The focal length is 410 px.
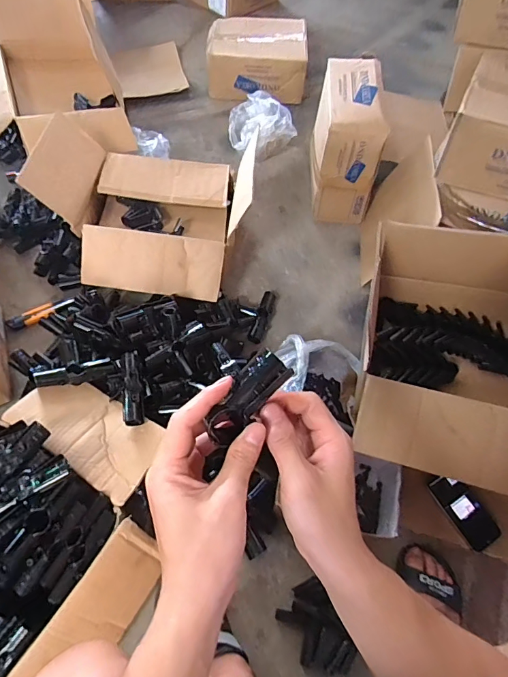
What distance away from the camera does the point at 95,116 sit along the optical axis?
1064mm

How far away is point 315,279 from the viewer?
41.23 inches

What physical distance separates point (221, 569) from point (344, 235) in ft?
3.320

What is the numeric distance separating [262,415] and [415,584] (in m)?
0.557

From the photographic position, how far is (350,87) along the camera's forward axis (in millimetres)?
1024

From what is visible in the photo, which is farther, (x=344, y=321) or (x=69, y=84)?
(x=69, y=84)

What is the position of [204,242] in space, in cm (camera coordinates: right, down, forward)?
(-11.0, -21.4, 91.4)

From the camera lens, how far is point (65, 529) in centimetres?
59.1

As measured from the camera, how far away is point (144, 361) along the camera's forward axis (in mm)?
782

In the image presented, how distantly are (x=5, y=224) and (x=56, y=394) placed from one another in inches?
23.42

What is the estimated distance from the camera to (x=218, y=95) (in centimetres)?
145.1

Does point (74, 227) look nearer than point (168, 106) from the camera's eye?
Yes

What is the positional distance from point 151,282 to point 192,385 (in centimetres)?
28.9

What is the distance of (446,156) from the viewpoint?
85.5cm

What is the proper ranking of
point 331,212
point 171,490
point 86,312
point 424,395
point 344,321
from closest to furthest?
1. point 171,490
2. point 424,395
3. point 86,312
4. point 344,321
5. point 331,212

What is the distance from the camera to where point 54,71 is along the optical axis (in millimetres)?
1221

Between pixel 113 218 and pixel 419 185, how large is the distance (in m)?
0.759

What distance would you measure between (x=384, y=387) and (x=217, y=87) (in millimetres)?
1266

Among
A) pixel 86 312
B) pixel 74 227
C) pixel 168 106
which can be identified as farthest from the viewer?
pixel 168 106

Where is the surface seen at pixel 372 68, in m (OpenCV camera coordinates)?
(0.307, -0.701, 1.061)

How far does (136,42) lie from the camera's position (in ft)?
5.725

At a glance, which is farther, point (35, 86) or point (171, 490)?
point (35, 86)

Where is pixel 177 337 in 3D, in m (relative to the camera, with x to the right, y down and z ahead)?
(-0.151, -0.002, 0.807)
